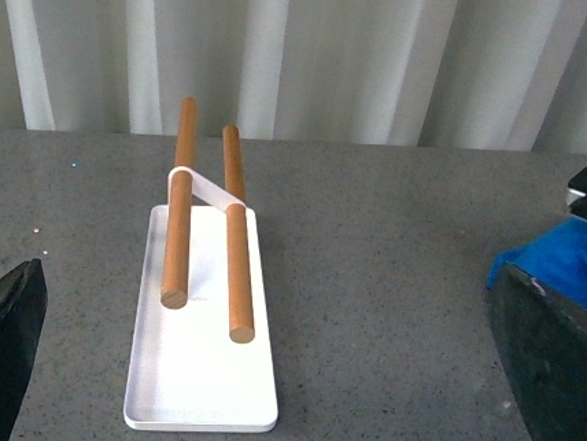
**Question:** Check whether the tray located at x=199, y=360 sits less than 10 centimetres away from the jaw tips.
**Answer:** No.

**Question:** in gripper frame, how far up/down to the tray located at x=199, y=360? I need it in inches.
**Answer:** Down 10.5 inches.

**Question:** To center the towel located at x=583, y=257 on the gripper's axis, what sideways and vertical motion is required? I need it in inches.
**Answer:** Right 10.5 inches, down 7.4 inches.

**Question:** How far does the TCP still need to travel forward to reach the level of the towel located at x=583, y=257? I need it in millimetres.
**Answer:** 237 millimetres.

